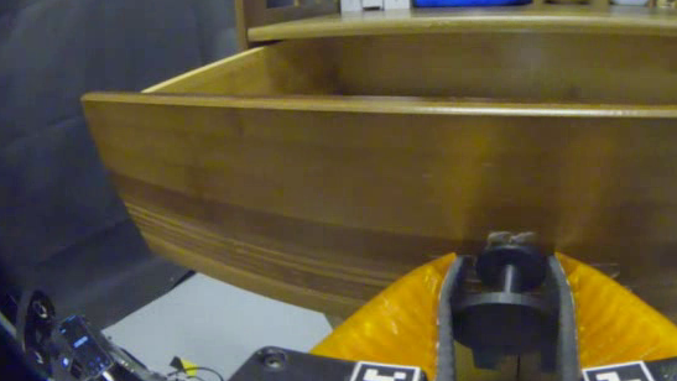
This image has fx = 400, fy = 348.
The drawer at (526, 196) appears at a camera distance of 133 mm.
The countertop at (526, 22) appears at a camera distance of 233 mm.
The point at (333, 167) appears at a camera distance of 163 mm.
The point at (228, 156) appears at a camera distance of 186 mm.
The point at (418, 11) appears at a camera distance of 371 mm.
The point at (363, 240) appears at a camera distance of 178 mm.
